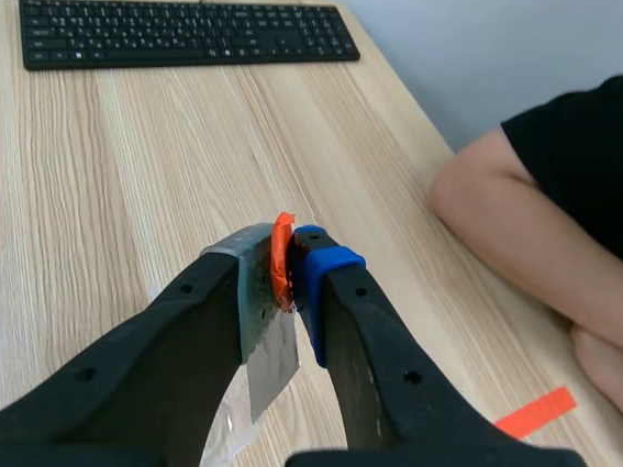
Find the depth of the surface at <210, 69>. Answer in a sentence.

From the viewpoint of this photo, the surface at <210, 69> is 537 mm away.

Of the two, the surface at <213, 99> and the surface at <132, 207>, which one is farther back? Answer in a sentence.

Of the surface at <213, 99> and the surface at <132, 207>, the one with the larger depth is the surface at <213, 99>.

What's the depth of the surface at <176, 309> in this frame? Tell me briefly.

The surface at <176, 309> is at a depth of 82 mm.

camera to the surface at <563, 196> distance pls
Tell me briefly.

The surface at <563, 196> is at a depth of 391 mm.

